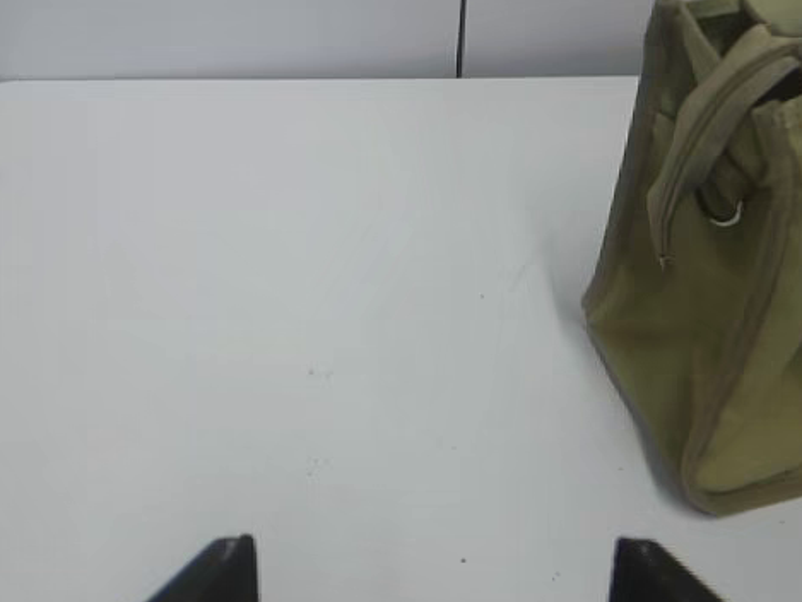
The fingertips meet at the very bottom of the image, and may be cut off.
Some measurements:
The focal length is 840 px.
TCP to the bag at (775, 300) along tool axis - 0.225 m
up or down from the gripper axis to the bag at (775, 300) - down
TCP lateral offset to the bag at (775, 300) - right 0.140 m
